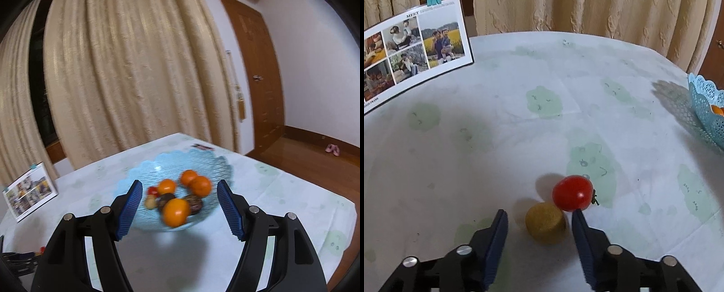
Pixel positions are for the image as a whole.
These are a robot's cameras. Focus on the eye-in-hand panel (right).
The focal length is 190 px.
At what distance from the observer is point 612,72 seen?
0.317 metres

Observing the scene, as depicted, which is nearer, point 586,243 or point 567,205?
point 586,243

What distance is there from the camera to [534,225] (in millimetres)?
109

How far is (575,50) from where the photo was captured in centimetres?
37.8

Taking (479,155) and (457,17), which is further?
(457,17)

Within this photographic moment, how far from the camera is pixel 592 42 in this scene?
17.06 inches

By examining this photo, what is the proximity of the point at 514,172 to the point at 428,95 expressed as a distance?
19.5cm

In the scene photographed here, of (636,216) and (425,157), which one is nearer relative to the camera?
(636,216)

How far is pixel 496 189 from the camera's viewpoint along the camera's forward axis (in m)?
0.144

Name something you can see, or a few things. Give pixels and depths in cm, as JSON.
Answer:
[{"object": "tomato", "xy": [572, 193], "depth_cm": 12.2}, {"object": "table", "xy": [449, 178], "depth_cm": 14.7}, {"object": "photo card", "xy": [393, 61], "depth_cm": 21.7}, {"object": "yellow fruit", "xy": [546, 224], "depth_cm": 10.9}]

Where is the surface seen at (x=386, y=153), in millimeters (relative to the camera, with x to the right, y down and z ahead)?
(-178, 3, 160)

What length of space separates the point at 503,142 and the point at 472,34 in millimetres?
533

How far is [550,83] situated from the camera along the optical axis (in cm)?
26.4

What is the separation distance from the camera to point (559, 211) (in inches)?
4.65

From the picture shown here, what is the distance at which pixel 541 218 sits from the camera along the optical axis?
0.111 m

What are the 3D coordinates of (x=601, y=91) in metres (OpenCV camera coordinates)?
(0.083, -0.080, 0.260)

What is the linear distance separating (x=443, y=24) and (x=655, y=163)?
375mm

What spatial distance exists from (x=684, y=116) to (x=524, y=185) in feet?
0.928
